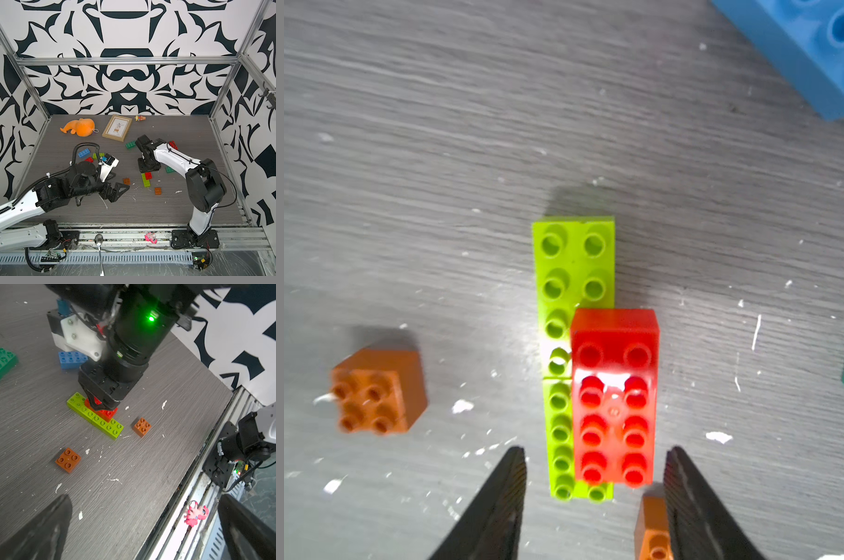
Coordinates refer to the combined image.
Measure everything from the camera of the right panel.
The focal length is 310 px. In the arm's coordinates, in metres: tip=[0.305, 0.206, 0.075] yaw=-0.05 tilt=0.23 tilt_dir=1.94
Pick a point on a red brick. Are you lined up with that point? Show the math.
Red brick: at (613, 413)
Where the gripper would land: (608, 409)
Error right in the picture: about 0.002 m
Error up in the picture: about -0.002 m
Picture right, in the arm's axes = (cos(yaw), sin(yaw)) = (cos(-0.05), sin(-0.05)) = (0.999, -0.050)
Picture up, in the arm's axes = (-sin(yaw), cos(yaw)) = (0.050, 0.999)
Move = error right * picture right + error up * picture up = 0.002 * (0.999, -0.050) + (-0.002) * (0.050, 0.999) = (0.002, -0.002) m
Target = tip + move = (0.305, 0.206) + (0.002, -0.002) = (0.307, 0.204) m
Length of the move = sqrt(0.002^2 + (-0.002)^2) = 0.003 m
Lined up (within 0.02 m)? 0.003 < 0.02, so yes
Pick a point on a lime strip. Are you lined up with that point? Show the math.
Lime strip: at (573, 270)
Where the gripper would land: (608, 409)
Error right in the picture: about -0.015 m
Error up in the picture: about 0.045 m
Picture right, in the arm's axes = (cos(yaw), sin(yaw)) = (cos(-0.05), sin(-0.05)) = (0.999, -0.050)
Picture up, in the arm's axes = (-sin(yaw), cos(yaw)) = (0.050, 0.999)
Move = error right * picture right + error up * picture up = -0.015 * (0.999, -0.050) + 0.045 * (0.050, 0.999) = (-0.013, 0.046) m
Target = tip + move = (0.305, 0.206) + (-0.013, 0.046) = (0.292, 0.252) m
Length of the move = sqrt((-0.013)^2 + 0.046^2) = 0.048 m
Lined up (within 0.02 m)? 0.048 >= 0.02, so no
